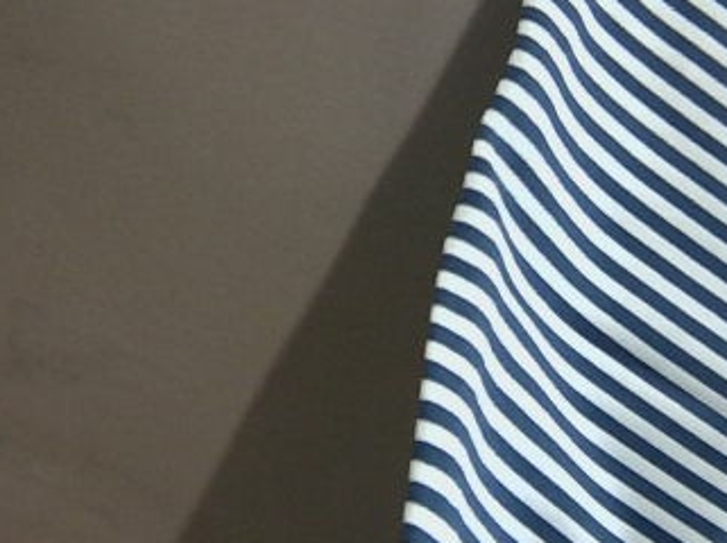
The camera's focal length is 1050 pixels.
Estimate the true distance between the spot at pixel (x=440, y=102) and the spot at pixel (x=324, y=283). Around 0.041 m
What's the z-distance of the spot at pixel (x=324, y=283) from the camera? Around 0.202 m
Estimate how far from the lens the spot at pixel (x=669, y=130) is. Around 0.207 m
How far apart, point to point, are the spot at pixel (x=725, y=297) and the spot at pixel (x=574, y=170)? Around 0.038 m
How far from the camera would you say the spot at pixel (x=440, y=102) is? Around 0.202 m
Could you tell me how far apart the spot at pixel (x=488, y=363) and the spot at pixel (x=669, y=130) really are? Around 0.058 m
The spot at pixel (x=574, y=170) is how far from the camera? Around 0.204 m
distance camera the spot at pixel (x=363, y=139) Around 0.201 m
